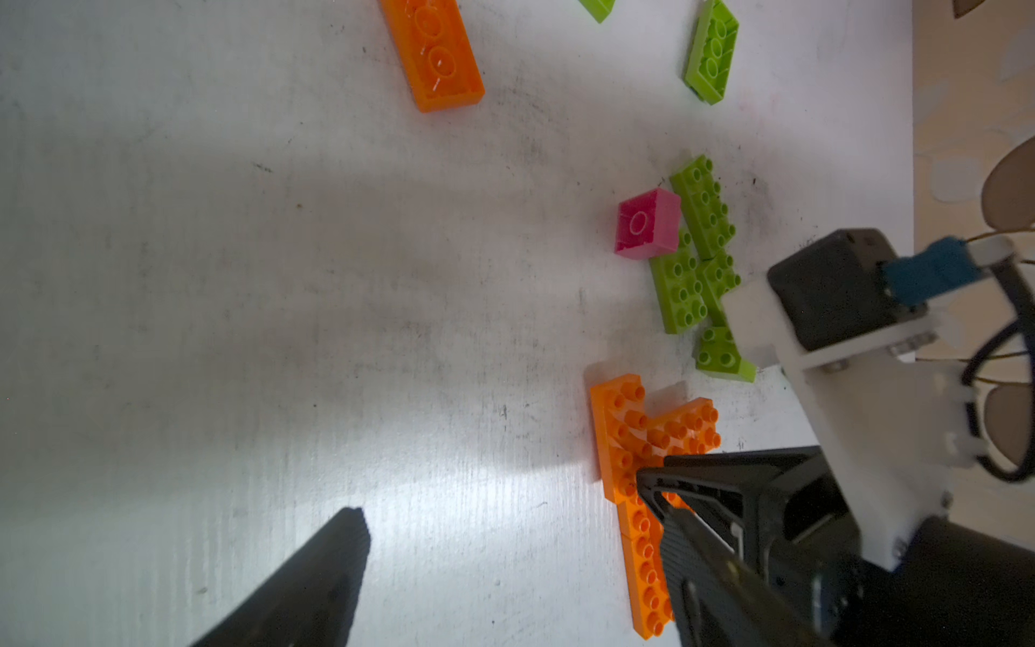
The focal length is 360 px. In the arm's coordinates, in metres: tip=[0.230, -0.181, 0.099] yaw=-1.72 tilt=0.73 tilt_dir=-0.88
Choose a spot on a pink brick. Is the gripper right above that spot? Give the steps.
Pink brick: at (647, 224)
Where the gripper would land: (420, 447)
Error right in the picture: about 0.123 m
Error up in the picture: about 0.110 m
Picture right, in the arm's axes = (cos(yaw), sin(yaw)) = (cos(-1.72), sin(-1.72)) = (-0.149, -0.989)
Picture up, in the arm's axes = (-sin(yaw), cos(yaw)) = (0.989, -0.149)
Move = error right * picture right + error up * picture up = 0.123 * (-0.149, -0.989) + 0.110 * (0.989, -0.149) = (0.090, -0.138) m
New position = tip + move = (0.230, -0.181) + (0.090, -0.138) = (0.320, -0.319) m
Length of the move = sqrt(0.090^2 + (-0.138)^2) = 0.165 m
Lined up (within 0.02 m)? 0.165 >= 0.02, so no
